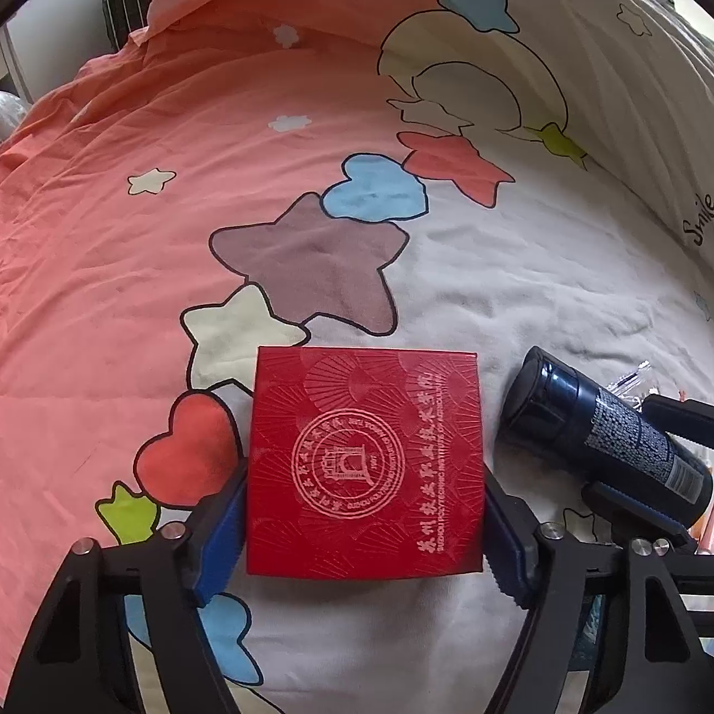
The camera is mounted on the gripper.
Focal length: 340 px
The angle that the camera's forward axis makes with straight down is 21°.
